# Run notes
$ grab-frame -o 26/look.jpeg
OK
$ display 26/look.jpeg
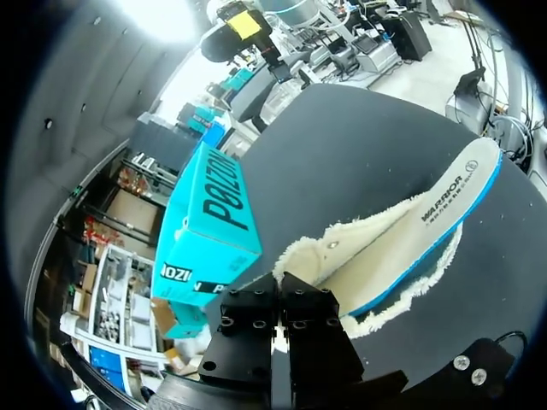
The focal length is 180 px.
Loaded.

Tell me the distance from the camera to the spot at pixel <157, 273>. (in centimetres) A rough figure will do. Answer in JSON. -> {"value_cm": 39}
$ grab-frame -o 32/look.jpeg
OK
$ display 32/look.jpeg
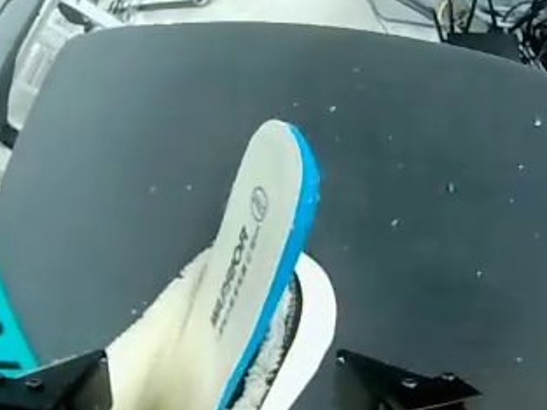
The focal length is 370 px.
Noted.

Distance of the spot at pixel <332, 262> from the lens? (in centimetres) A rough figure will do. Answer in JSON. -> {"value_cm": 20}
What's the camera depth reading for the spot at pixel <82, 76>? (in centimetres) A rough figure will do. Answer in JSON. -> {"value_cm": 44}
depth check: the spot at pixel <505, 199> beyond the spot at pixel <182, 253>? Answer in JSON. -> {"value": false}
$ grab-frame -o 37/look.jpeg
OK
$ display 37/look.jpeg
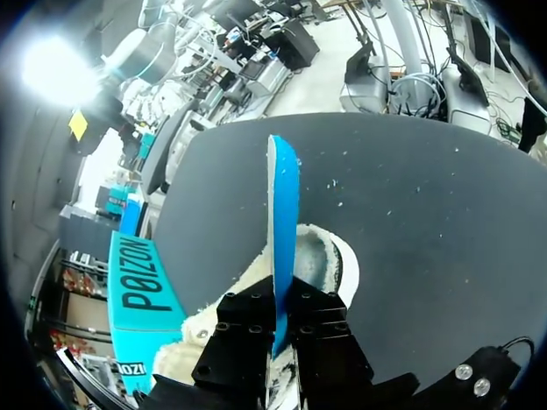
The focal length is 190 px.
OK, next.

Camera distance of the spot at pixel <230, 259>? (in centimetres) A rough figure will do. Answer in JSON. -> {"value_cm": 25}
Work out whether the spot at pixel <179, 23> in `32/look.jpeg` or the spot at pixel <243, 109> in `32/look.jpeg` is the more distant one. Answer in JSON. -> {"value": "spot at pixel <179, 23> in `32/look.jpeg`"}
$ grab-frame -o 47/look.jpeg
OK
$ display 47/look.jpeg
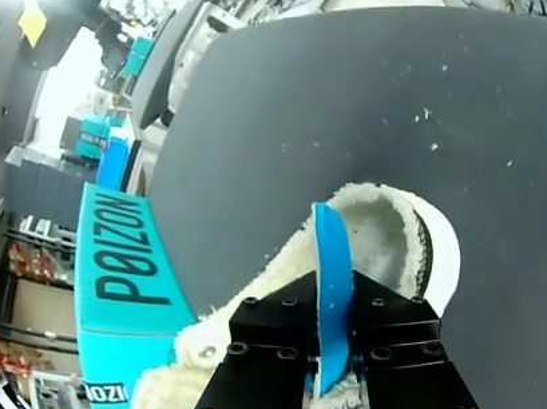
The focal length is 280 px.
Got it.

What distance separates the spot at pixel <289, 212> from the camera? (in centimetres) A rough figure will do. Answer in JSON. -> {"value_cm": 24}
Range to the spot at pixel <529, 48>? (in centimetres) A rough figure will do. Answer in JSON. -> {"value_cm": 10}
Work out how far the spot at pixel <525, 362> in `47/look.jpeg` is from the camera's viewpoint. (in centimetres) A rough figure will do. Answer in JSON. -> {"value_cm": 8}
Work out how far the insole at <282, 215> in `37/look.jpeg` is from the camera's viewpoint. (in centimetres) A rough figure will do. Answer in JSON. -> {"value_cm": 9}
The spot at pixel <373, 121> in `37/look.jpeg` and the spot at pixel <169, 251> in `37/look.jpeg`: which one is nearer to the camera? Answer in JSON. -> {"value": "spot at pixel <373, 121> in `37/look.jpeg`"}
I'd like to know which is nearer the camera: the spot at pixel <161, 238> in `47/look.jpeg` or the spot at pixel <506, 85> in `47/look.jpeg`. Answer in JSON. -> {"value": "spot at pixel <506, 85> in `47/look.jpeg`"}
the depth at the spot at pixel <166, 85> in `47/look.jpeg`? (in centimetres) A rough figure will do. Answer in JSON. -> {"value_cm": 106}
